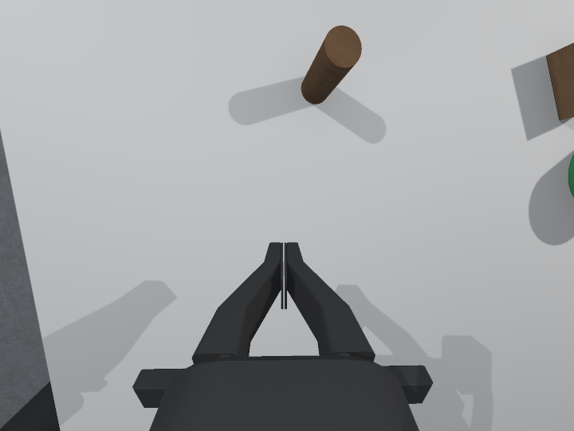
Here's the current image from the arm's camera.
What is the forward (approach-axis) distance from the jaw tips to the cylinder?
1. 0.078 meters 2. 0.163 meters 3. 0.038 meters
1
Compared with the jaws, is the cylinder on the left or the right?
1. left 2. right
2
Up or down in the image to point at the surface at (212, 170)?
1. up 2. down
1
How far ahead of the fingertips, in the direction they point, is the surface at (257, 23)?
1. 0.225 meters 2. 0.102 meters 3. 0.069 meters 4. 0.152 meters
4
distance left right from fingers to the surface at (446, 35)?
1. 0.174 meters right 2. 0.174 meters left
1
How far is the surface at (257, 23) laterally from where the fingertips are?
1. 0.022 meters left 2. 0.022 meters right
1
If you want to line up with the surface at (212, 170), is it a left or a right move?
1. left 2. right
1
